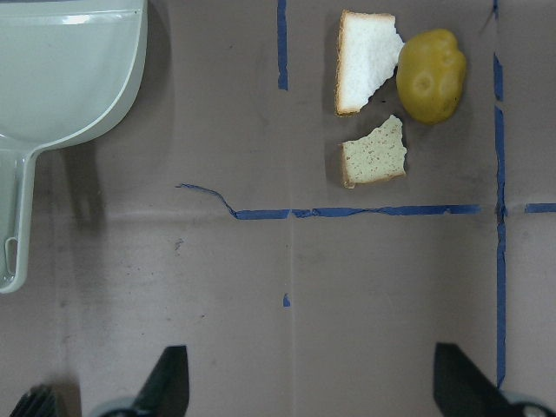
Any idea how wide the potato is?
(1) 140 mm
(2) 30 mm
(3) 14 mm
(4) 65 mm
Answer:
4
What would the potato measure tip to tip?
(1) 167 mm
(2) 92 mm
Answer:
2
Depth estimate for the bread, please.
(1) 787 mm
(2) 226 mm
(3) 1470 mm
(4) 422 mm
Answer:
4
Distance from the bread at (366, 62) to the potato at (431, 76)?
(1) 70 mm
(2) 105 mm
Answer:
1
